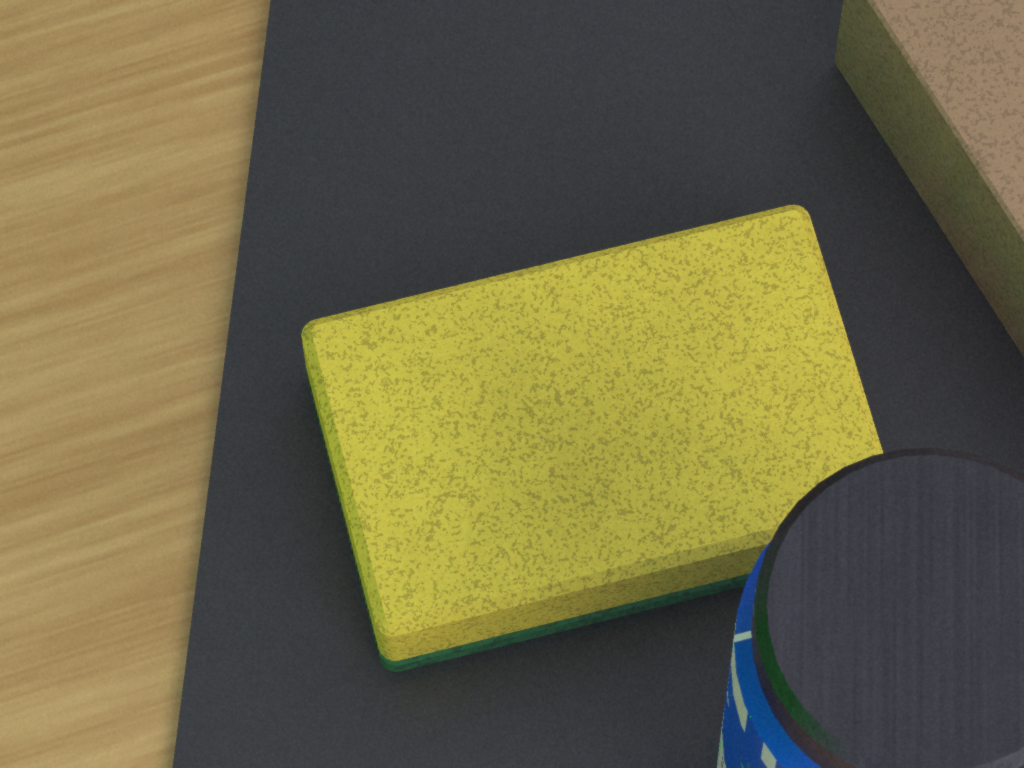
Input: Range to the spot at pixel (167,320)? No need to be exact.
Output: about 0.83 metres
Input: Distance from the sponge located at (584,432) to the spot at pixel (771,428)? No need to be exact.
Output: about 0.04 metres
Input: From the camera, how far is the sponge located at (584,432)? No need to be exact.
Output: about 0.79 metres
